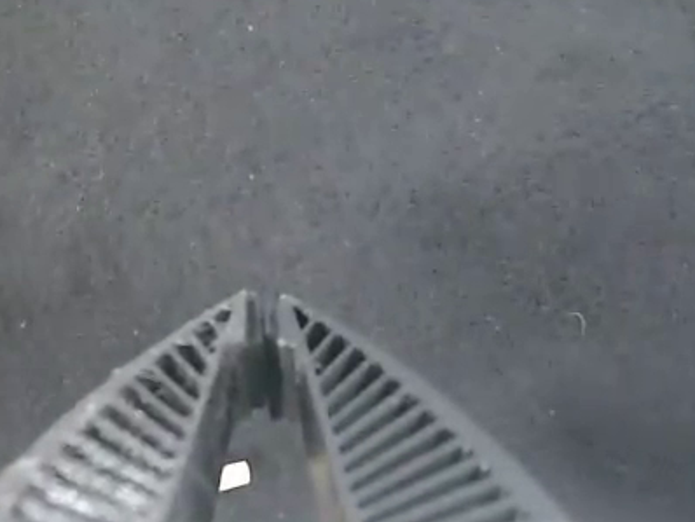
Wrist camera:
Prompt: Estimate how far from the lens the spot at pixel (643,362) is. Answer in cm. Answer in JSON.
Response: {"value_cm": 17.1}

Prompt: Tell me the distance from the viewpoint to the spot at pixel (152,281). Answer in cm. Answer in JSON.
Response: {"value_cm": 19.5}

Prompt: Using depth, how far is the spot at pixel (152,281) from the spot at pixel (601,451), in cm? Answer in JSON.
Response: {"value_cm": 10.9}

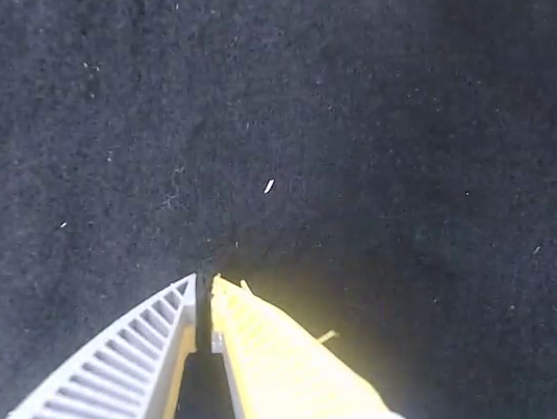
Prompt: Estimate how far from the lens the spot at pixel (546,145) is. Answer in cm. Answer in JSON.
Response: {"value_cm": 15.7}

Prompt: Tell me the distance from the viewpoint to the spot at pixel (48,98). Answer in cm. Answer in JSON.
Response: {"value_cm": 13.3}

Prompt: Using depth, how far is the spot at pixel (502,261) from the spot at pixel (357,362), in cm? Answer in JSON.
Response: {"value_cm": 5.5}

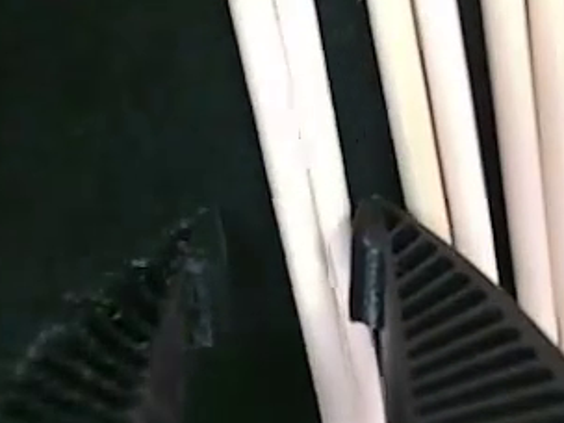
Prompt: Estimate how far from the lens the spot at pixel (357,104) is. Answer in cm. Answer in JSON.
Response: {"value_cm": 12.1}

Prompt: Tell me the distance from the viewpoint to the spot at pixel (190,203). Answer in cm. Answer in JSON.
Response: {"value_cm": 12.3}

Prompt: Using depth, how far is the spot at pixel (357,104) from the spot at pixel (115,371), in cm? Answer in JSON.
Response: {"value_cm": 5.0}

